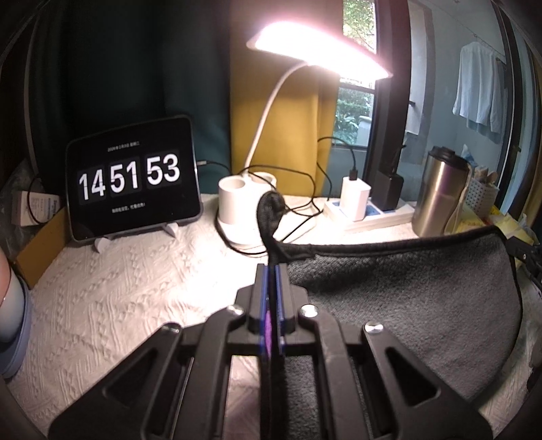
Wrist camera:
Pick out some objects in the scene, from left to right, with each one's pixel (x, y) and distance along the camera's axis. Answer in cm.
1. white tablet stand: [101, 244]; 25.3 cm
2. black tablet: [132, 178]; 28.0 cm
3. white desk lamp: [239, 195]; 29.6 cm
4. yellow curtain: [302, 112]; 27.5 cm
5. white charger: [355, 193]; 29.4 cm
6. white power strip: [374, 218]; 32.6 cm
7. black power adapter: [387, 189]; 31.9 cm

